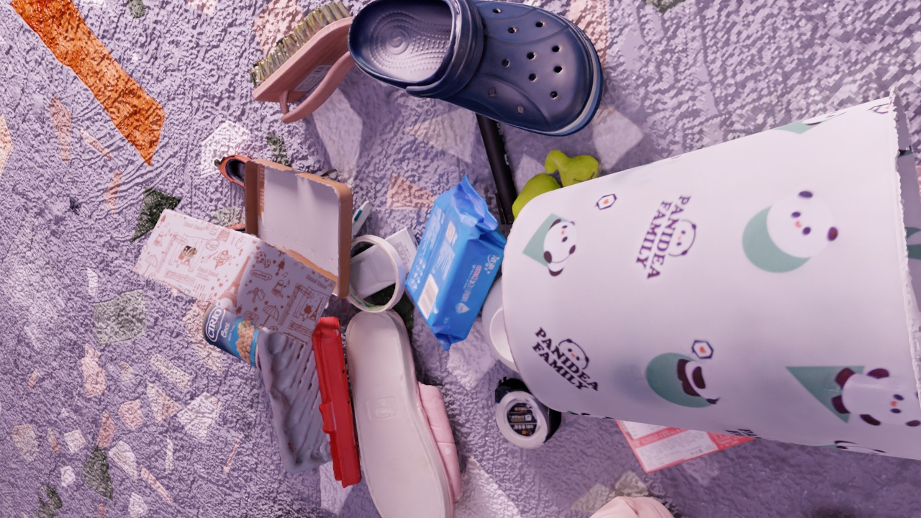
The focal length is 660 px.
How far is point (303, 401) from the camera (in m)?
0.73
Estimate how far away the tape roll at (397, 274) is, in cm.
72.4
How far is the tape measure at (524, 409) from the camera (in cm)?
68.0
